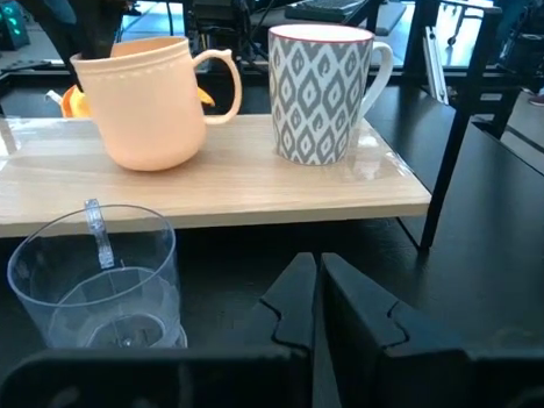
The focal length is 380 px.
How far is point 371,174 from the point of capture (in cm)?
32.2

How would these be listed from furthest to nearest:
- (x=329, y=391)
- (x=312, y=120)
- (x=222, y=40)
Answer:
(x=222, y=40) > (x=312, y=120) > (x=329, y=391)

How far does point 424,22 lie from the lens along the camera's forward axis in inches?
27.57

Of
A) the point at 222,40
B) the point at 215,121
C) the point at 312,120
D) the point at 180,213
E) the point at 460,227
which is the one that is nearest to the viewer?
the point at 180,213

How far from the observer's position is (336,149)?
328 mm

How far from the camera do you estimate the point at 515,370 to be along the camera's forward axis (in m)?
0.04

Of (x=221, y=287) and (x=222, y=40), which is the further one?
(x=222, y=40)

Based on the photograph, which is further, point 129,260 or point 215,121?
point 215,121

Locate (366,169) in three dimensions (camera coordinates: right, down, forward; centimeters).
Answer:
(8.4, -3.1, 33.0)

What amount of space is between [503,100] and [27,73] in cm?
92.8

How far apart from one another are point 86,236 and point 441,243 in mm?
275

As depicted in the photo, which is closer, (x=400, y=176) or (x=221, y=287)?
(x=221, y=287)

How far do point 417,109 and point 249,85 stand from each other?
0.983 feet

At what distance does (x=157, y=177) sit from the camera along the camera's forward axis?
311 millimetres

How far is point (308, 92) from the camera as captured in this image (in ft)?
0.95

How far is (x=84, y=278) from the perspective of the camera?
0.682 ft

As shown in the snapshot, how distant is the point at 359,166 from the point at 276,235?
0.316 ft

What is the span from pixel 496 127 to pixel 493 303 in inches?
26.34

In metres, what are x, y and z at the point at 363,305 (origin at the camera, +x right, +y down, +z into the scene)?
(0.018, 0.020, 0.072)

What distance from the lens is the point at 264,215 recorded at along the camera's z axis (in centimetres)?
27.7

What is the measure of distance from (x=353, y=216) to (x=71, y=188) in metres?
0.22

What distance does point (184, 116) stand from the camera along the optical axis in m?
0.29

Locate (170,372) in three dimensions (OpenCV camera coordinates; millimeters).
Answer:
(-10, 16, 35)
